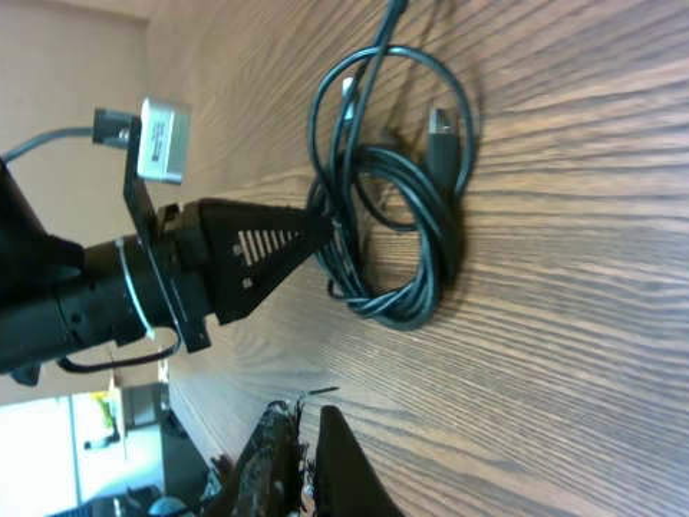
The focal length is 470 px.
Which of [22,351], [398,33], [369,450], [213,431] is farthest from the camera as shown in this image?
[213,431]

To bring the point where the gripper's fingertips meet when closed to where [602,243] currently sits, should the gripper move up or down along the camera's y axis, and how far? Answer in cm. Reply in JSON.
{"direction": "up", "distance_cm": 4.0}

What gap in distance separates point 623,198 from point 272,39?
341mm

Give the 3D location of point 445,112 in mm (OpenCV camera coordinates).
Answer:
(52, -75, 242)

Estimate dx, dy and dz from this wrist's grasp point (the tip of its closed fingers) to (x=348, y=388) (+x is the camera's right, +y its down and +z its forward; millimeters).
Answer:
(9, 62, 251)

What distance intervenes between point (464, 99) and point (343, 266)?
0.410 feet

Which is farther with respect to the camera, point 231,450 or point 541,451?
point 231,450

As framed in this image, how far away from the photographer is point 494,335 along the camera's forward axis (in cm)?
22.6

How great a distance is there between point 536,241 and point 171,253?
17.0 centimetres

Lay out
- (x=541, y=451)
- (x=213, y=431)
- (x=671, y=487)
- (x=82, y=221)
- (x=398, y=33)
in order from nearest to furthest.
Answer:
1. (x=671, y=487)
2. (x=541, y=451)
3. (x=398, y=33)
4. (x=213, y=431)
5. (x=82, y=221)

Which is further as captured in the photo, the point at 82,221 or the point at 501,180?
the point at 82,221

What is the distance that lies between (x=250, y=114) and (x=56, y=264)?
0.949ft

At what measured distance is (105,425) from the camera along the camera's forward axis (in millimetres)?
2916

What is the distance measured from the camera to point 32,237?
217 mm

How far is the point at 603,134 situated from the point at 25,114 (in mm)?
988

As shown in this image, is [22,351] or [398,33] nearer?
[22,351]

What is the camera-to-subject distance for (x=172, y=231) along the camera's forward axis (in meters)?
0.233

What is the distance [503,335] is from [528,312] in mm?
19

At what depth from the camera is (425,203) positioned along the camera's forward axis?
0.238 metres

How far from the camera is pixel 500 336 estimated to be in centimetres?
22.4

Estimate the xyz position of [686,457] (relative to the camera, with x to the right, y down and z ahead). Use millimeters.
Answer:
(114, 66, 162)

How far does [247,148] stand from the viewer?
485 millimetres

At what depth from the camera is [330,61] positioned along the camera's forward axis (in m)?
0.333

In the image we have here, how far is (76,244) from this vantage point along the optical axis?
24.5cm

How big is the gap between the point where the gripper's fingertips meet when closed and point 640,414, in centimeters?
13.9

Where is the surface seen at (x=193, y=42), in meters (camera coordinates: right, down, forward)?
(-0.213, -0.304, 0.639)

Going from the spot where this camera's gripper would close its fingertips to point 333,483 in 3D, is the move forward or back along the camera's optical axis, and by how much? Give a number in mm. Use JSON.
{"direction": "back", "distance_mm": 31}
